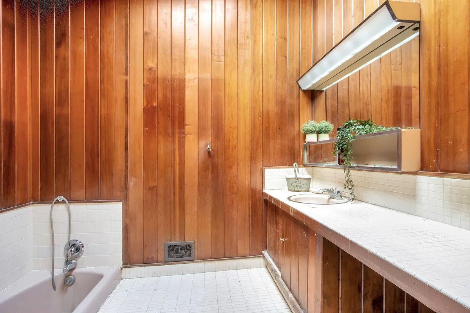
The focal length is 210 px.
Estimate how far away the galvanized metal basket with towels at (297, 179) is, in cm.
197.7
